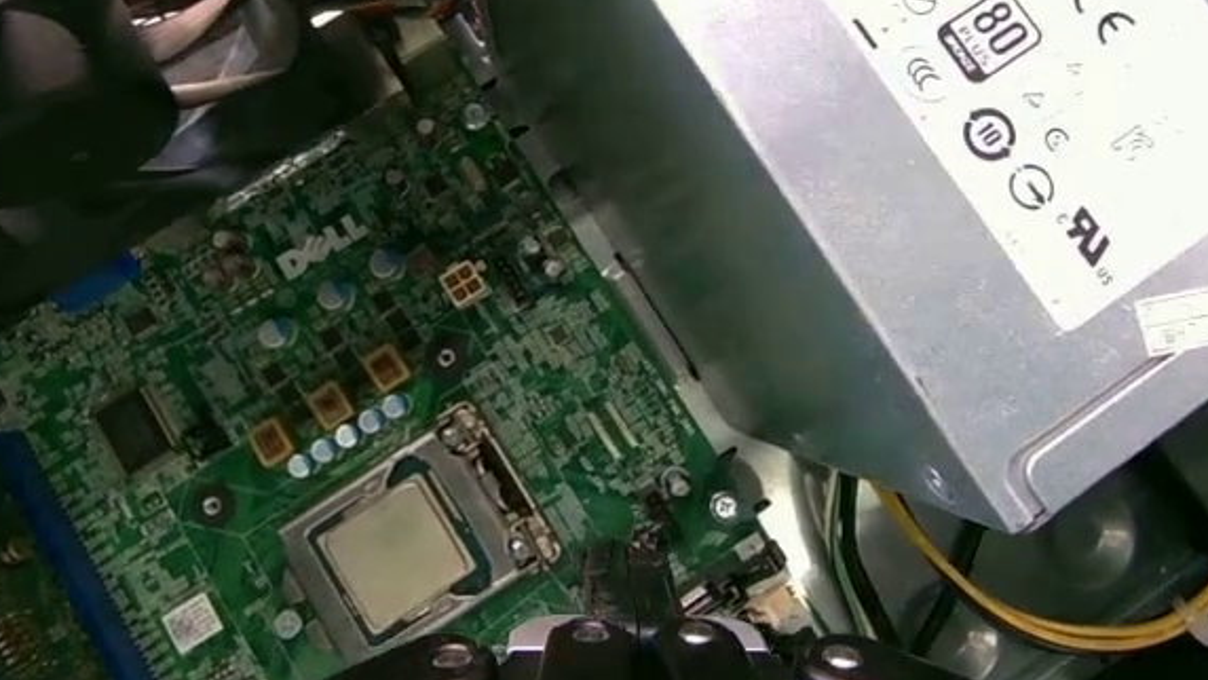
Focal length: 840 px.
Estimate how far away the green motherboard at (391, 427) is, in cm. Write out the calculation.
Real size ≈ 16.0 cm
Edge pixels: (107, 588), (618, 299)
Size in pixels = √((618 − 107)² + (588 − 299)²) = 587 px
Depth = focal length × real size / size in pixels = 840 × 16.0 / 587 = 22.9 cm
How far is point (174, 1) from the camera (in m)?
0.165
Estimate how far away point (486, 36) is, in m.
0.243
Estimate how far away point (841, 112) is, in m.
0.104
